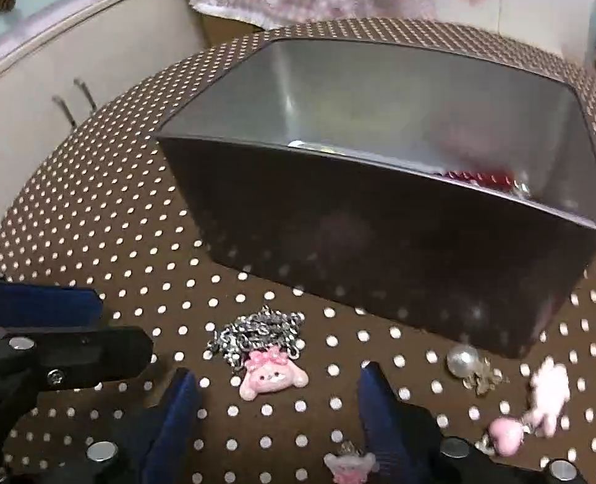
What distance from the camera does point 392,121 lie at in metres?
0.185

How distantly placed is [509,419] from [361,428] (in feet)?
0.165

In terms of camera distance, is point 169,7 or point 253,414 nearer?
point 253,414

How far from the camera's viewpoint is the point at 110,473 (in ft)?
0.194

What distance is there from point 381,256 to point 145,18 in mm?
1020

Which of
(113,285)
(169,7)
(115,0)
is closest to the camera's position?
(113,285)

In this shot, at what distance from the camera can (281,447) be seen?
0.113m

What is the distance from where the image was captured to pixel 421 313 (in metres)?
0.127

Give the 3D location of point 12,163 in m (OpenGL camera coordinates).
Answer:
(-0.579, 0.181, -0.615)

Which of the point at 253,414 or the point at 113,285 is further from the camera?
the point at 113,285

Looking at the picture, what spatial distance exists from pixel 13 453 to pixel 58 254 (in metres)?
0.118

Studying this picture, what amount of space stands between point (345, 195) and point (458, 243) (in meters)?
0.034

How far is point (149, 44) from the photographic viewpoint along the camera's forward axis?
870 millimetres

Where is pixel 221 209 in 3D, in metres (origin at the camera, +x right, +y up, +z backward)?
(-0.028, 0.012, -0.138)

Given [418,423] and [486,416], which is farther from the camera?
[486,416]

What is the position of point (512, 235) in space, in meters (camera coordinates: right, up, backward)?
(0.055, 0.003, -0.087)

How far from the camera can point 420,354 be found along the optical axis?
0.129 m

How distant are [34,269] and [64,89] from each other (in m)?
0.713

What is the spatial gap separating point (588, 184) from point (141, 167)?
24.4cm

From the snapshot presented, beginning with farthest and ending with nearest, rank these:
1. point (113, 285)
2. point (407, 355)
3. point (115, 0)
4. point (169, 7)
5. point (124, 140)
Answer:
point (169, 7)
point (115, 0)
point (124, 140)
point (113, 285)
point (407, 355)

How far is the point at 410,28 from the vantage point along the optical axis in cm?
36.1

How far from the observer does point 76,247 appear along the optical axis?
7.68 inches

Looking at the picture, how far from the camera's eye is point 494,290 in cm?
10.3
